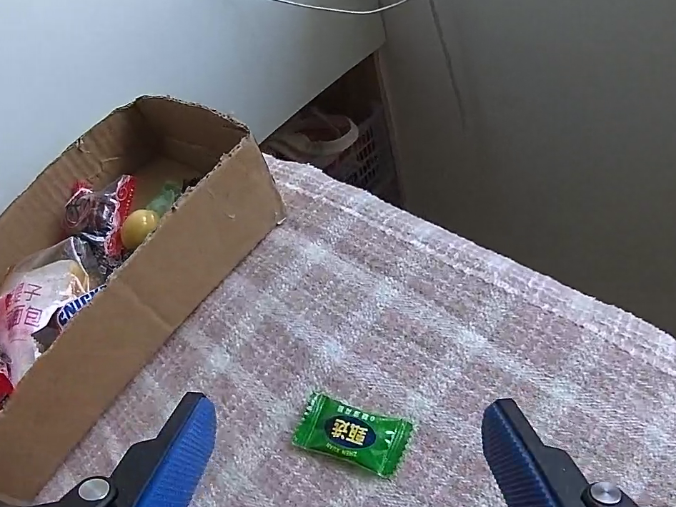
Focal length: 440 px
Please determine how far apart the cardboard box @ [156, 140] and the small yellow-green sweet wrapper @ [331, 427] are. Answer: ~0.274 m
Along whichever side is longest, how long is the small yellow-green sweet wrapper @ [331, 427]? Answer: ~0.047 m
